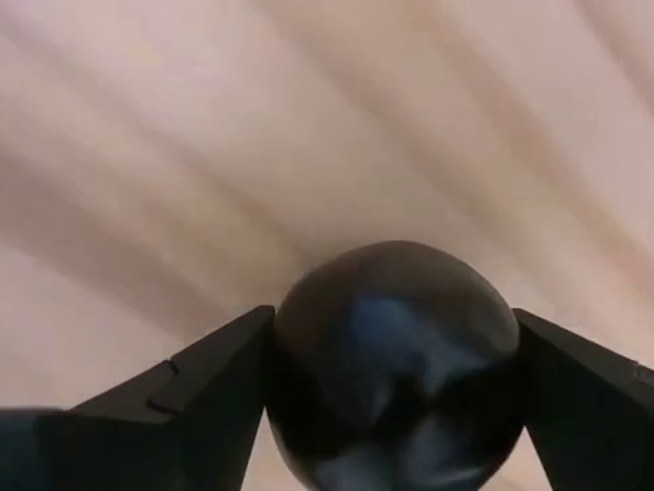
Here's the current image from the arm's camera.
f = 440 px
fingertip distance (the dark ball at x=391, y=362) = 1 inch
